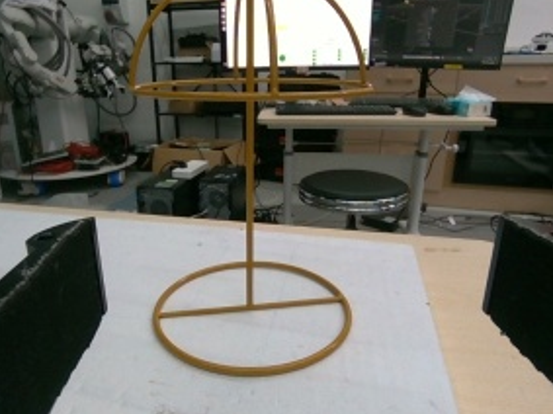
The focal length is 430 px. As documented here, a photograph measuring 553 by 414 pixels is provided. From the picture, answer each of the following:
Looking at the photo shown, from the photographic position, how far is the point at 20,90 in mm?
2553

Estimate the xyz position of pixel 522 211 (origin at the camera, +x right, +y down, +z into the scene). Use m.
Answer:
(1.368, 0.029, 2.457)

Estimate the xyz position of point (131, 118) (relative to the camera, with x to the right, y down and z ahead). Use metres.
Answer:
(-1.186, -0.727, 3.403)

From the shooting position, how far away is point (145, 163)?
3236 mm

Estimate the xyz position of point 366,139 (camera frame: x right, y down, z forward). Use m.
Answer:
(0.511, -0.387, 2.488)

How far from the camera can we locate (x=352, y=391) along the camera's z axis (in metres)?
0.269

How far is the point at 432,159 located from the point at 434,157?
24mm

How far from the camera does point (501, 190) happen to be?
2.462 m

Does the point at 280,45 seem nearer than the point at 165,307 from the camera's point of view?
No

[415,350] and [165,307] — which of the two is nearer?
[415,350]

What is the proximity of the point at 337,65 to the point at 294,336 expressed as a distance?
1.579 m

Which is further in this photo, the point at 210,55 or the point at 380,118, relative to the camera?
the point at 210,55

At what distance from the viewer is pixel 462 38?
65.55 inches

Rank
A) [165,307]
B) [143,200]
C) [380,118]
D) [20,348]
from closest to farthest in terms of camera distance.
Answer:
1. [20,348]
2. [165,307]
3. [380,118]
4. [143,200]

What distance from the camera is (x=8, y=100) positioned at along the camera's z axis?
2.545m

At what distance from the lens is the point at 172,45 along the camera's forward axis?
330.5 centimetres

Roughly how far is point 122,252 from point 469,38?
5.426 ft

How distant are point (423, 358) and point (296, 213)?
199.1 cm

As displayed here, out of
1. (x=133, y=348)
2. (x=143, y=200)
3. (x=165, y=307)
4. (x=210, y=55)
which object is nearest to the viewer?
(x=133, y=348)

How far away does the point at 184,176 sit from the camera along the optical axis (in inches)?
69.29

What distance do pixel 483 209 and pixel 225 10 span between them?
1.801 meters

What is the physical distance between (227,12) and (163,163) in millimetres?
1230

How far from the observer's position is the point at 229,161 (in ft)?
8.888
